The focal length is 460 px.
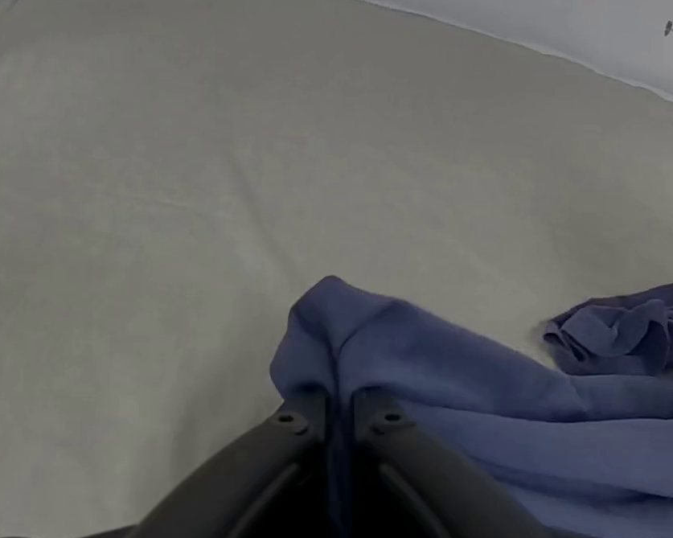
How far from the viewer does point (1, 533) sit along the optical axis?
0.171m

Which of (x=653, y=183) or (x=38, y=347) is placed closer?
(x=38, y=347)

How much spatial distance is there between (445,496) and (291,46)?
0.655 metres

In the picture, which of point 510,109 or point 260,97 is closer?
point 260,97

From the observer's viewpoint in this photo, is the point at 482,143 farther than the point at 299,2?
No

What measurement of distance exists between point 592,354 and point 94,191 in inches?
15.93

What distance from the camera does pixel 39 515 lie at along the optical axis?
0.184m

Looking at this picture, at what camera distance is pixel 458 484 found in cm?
7.1

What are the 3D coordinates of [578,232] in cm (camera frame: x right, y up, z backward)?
(24.6, 3.0, -42.2)

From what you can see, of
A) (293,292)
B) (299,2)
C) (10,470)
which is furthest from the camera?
(299,2)

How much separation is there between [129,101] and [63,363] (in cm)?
30.6

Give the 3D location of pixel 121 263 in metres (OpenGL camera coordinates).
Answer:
(-0.151, 0.000, -0.300)

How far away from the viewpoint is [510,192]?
0.445 metres

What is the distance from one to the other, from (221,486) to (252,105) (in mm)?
454

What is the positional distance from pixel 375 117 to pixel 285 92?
0.364 feet

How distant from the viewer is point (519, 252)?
0.383 meters

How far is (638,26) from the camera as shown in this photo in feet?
2.970

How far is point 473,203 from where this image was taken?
419 millimetres

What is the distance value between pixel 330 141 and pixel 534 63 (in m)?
0.628

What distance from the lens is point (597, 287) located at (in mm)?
371

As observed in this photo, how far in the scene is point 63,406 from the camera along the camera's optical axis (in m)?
0.227

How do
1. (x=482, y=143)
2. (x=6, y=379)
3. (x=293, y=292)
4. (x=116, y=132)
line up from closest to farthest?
(x=6, y=379) < (x=293, y=292) < (x=116, y=132) < (x=482, y=143)

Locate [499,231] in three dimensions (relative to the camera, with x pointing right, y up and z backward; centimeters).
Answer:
(14.9, 3.2, -40.0)
